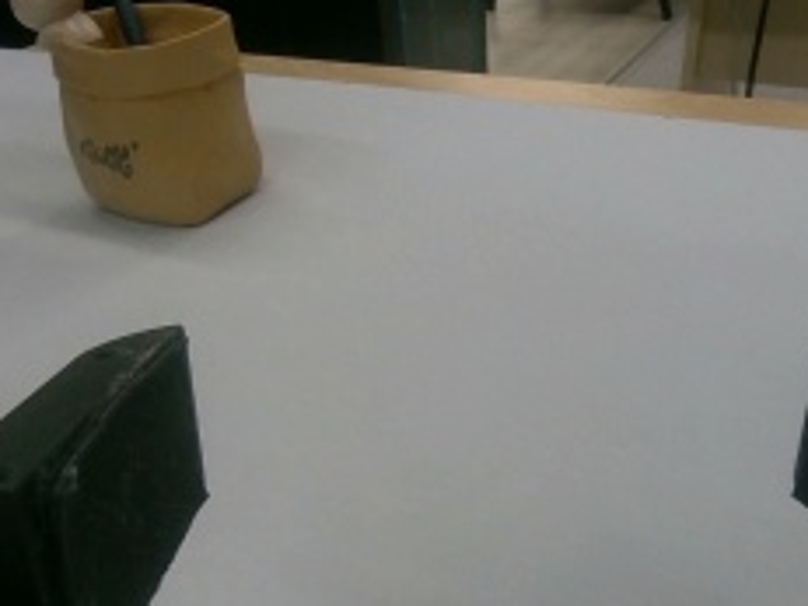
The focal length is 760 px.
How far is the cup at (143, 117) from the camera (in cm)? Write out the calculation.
Real size ≈ 8.0 cm
Opposite edges: (64, 134), (246, 96)
Apparent size = sqrt((246 - 64)^2 + (134 - 96)^2) = 186 px
Distance = focal length * real size / apparent size = 760 * 8.0 / 186 = 32.7 cm
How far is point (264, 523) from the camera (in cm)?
20.1
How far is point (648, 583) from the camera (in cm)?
17.7
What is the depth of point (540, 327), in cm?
26.1
